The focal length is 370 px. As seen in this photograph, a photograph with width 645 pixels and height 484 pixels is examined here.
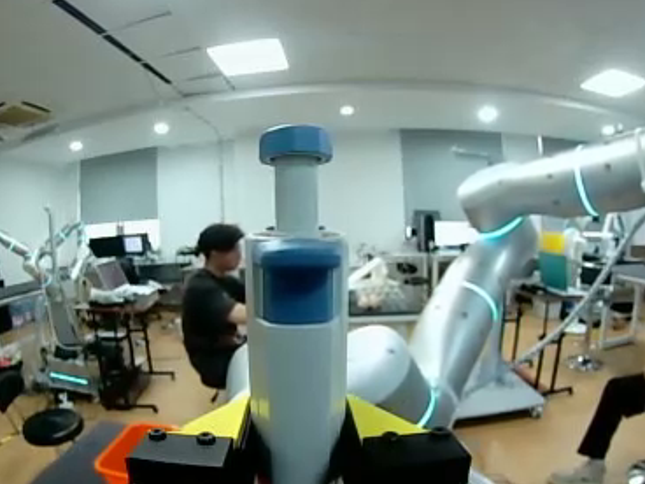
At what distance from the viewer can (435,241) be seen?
16.688 feet

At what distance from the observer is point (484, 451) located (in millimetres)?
1606

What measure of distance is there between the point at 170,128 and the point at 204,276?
340.4 cm

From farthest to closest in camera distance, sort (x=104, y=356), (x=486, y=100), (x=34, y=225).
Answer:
(x=34, y=225), (x=486, y=100), (x=104, y=356)

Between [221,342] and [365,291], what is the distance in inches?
31.70

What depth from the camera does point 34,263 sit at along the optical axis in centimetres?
211.5

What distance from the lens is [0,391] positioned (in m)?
1.056

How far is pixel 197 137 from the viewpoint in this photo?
500.5 centimetres

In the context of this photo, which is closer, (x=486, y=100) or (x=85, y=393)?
(x=85, y=393)

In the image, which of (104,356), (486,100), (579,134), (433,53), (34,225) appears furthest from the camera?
(579,134)

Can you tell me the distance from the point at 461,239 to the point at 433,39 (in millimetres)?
3145

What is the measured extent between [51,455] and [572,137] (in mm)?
7455

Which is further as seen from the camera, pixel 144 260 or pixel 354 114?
pixel 144 260

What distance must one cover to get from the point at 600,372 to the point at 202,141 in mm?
5614

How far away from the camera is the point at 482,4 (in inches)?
79.06

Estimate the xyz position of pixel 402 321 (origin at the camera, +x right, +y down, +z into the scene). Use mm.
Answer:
(378, 371, 1699)

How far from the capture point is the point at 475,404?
1974 mm

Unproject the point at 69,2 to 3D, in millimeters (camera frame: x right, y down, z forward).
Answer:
(-1477, -1484, 1504)

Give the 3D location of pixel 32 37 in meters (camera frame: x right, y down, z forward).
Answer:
(-1.959, -1.469, 1.696)

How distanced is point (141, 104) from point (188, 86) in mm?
687

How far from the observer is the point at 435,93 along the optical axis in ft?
12.187

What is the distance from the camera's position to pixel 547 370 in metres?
2.487

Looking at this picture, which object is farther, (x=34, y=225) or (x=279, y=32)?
(x=34, y=225)
